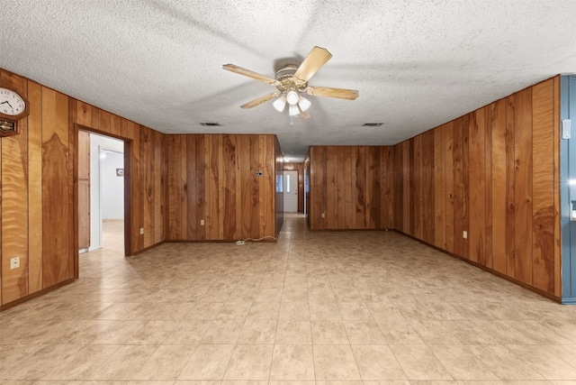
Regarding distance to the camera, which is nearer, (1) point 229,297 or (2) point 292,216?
(1) point 229,297

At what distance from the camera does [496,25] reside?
5.36ft

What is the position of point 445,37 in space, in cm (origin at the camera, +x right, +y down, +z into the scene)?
(123, -121, 176)

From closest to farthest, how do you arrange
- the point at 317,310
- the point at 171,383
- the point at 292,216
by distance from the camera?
the point at 171,383 → the point at 317,310 → the point at 292,216

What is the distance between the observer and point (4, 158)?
228 cm

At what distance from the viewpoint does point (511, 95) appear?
9.32ft

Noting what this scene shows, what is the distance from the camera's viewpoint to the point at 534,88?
102 inches

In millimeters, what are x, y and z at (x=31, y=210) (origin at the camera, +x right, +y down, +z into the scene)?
(-2850, 200, 2496)

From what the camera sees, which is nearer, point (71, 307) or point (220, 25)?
point (220, 25)

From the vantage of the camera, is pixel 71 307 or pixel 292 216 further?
pixel 292 216

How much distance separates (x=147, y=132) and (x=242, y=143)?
188 cm

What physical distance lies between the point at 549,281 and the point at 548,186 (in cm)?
104

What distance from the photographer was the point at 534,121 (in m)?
2.59

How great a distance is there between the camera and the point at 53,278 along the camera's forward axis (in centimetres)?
270

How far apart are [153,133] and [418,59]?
4.78 meters

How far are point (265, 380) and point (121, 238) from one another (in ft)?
19.5

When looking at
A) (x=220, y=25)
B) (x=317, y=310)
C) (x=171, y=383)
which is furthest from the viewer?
(x=317, y=310)

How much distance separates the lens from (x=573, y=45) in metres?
1.86

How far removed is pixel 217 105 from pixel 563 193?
166 inches

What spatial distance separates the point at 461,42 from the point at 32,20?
3.22 meters

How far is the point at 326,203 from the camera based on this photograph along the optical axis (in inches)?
259

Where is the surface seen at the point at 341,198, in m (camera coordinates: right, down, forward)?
(1.57, 0.18, 6.57)

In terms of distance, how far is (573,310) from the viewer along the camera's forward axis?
2.20 metres
